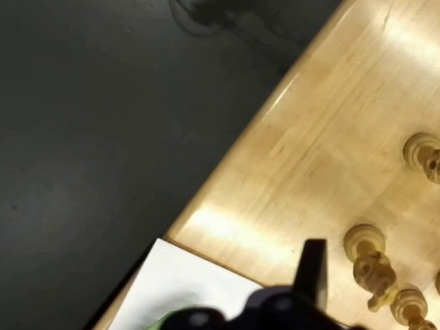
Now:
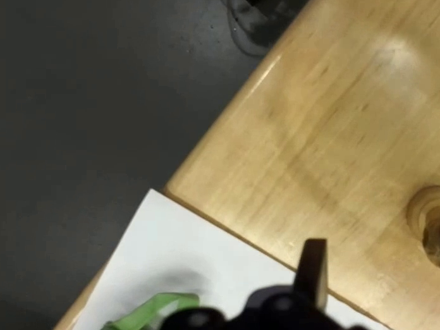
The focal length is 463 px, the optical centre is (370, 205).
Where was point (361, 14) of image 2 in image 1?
[305, 111]
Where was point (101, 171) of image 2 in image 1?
[48, 154]
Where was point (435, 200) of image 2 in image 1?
[362, 236]
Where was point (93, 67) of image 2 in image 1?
[28, 48]
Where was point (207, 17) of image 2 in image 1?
out of view
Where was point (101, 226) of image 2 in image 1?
[53, 207]
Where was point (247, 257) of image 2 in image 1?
[231, 279]
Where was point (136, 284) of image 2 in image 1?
[151, 303]
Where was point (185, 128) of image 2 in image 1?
[132, 108]
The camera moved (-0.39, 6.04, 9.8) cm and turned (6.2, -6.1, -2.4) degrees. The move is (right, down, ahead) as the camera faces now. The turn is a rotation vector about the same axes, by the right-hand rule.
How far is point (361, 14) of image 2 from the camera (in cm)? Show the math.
Same point in image 1: (305, 111)
Lens distortion: small
Corrected for the turn = (305, 111) rotated by (-6.2, 6.1, 2.4) degrees = (358, 161)
Disparity in y = 161 - 14 = 147 px
Pixels from centre = 161 - 205 = -44 px
Depth = (focal length * move down - pixels from centre * move ahead) / disparity = (463 * 6.04 - (-44) * 9.8) / 147 = (2796.52 - (-431.2)) / 147 = 3227.72 / 147 = 22.0 cm
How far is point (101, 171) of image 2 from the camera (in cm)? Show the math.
Same point in image 1: (48, 154)
Lens distortion: small
Corrected for the turn = (48, 154) rotated by (-6.2, 6.1, 2.4) degrees = (119, 194)
Disparity in y = 194 - 171 = 23 px
Pixels from centre = 194 - 205 = -11 px
Depth = (focal length * move down - pixels from centre * move ahead) / disparity = (463 * 6.04 - (-11) * 9.8) / 23 = (2796.52 - (-107.8)) / 23 = 2904.32 / 23 = 126.3 cm
